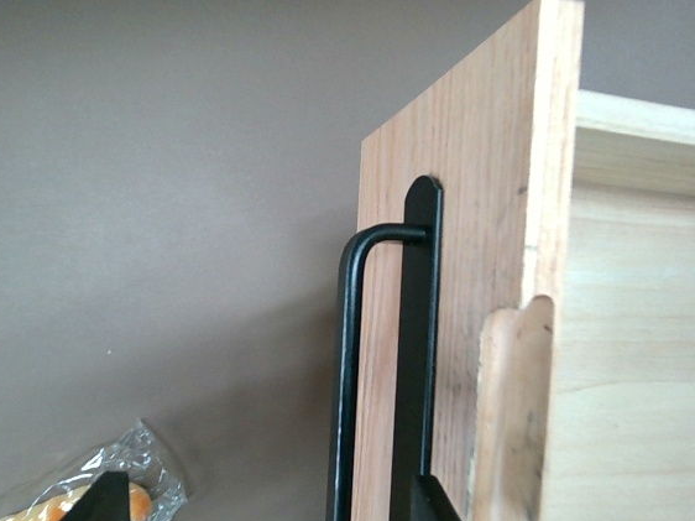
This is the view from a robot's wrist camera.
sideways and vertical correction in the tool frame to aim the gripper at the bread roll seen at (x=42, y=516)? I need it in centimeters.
18.7cm left / 14.4cm down
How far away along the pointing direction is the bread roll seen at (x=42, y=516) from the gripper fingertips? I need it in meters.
0.183m
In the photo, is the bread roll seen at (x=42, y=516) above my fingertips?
no
